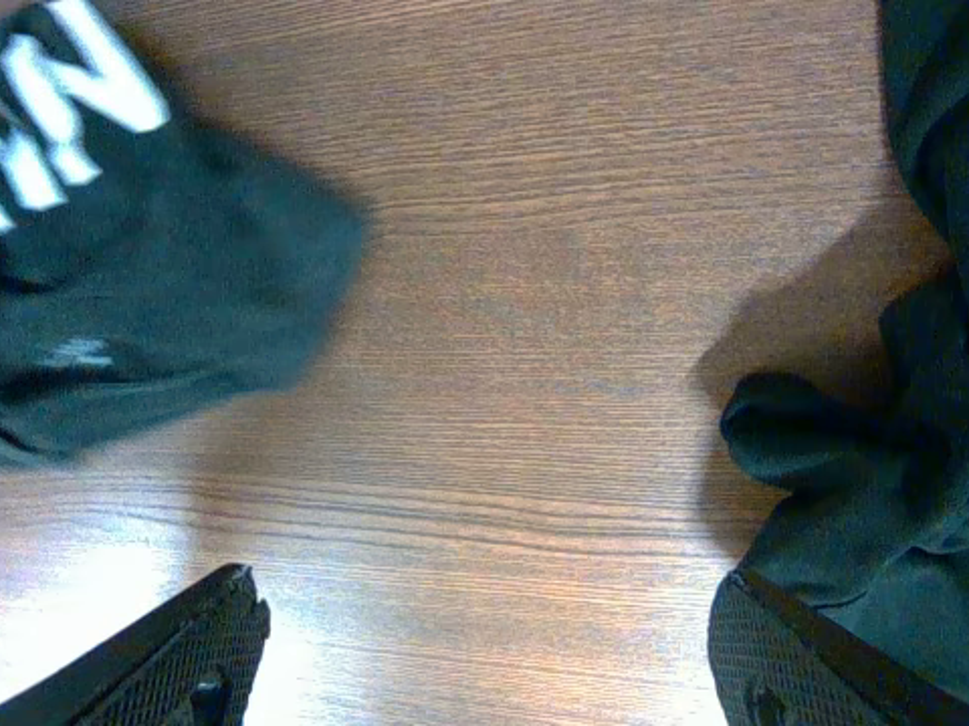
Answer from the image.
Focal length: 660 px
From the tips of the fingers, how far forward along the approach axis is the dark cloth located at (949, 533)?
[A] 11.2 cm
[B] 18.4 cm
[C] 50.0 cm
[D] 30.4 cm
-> [A]
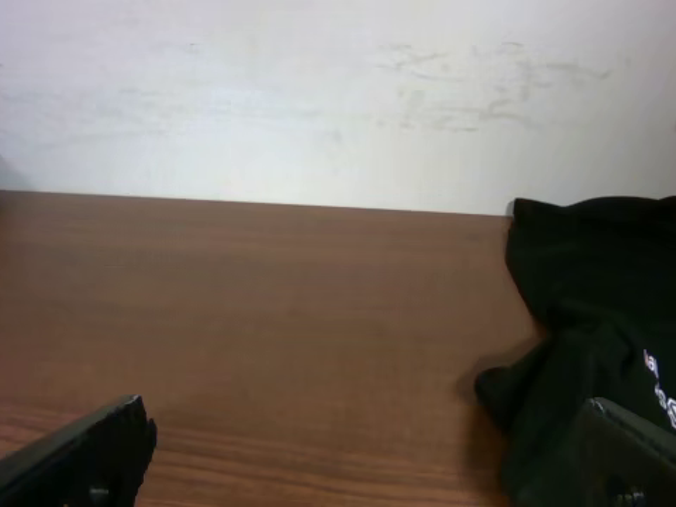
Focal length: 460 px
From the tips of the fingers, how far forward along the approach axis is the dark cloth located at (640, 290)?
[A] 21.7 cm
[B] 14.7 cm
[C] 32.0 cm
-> [C]
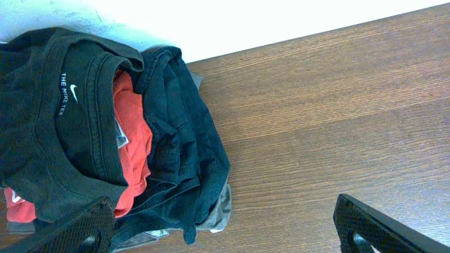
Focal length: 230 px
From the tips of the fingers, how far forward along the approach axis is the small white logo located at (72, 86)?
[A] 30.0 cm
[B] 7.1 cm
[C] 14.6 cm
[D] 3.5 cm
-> [C]
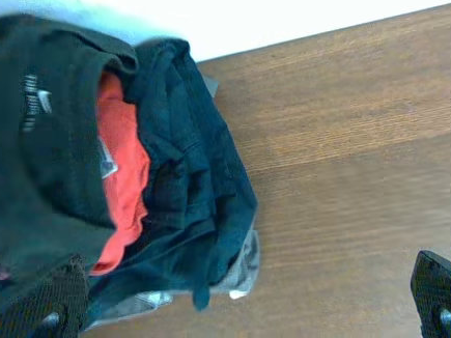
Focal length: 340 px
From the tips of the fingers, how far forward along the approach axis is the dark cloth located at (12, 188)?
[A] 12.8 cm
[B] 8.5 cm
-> [A]
